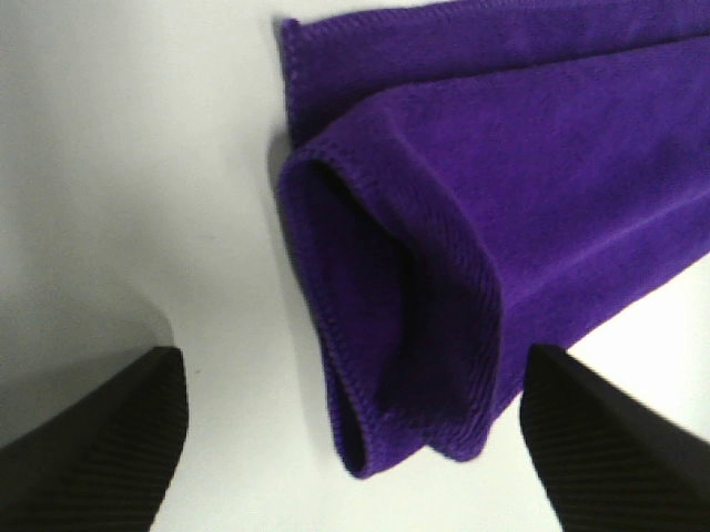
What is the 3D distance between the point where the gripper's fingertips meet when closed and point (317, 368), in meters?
0.03

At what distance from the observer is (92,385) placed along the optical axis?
114 millimetres

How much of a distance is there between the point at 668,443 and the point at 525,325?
10.2 centimetres

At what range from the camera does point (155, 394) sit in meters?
0.10

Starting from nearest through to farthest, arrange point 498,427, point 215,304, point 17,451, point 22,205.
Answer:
point 17,451 → point 22,205 → point 215,304 → point 498,427

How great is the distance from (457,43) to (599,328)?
5.32 inches

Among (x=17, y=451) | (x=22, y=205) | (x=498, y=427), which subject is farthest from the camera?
(x=498, y=427)

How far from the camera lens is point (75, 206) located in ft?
0.35

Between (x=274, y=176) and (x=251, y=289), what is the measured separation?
2.8cm

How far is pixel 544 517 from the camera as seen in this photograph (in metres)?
0.22

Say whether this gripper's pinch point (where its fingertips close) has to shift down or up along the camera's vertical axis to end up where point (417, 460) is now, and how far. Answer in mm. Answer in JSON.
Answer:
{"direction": "down", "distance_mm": 37}

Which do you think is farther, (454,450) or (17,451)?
(454,450)

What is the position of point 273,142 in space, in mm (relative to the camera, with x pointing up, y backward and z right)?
(24, -130, -19)

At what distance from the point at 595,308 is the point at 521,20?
0.10 meters

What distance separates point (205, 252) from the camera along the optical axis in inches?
4.85

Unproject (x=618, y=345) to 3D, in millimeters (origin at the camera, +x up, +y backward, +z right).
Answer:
(-44, -235, 113)

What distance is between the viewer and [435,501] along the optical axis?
0.18 meters

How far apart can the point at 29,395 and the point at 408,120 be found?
0.326 feet

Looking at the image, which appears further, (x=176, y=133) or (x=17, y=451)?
(x=176, y=133)

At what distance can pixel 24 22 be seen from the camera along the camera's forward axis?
0.326ft

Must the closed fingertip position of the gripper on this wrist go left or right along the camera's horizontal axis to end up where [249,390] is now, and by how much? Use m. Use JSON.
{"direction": "left", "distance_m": 0.025}

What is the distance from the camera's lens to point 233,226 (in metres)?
0.13

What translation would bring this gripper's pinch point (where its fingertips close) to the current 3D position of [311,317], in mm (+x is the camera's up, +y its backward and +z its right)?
(12, -21, -11)

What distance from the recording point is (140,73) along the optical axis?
0.365ft

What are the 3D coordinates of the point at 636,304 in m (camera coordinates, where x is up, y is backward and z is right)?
(-0.027, -0.239, 0.122)

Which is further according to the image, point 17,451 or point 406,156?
point 406,156

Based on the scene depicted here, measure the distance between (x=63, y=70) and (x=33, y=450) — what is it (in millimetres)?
67
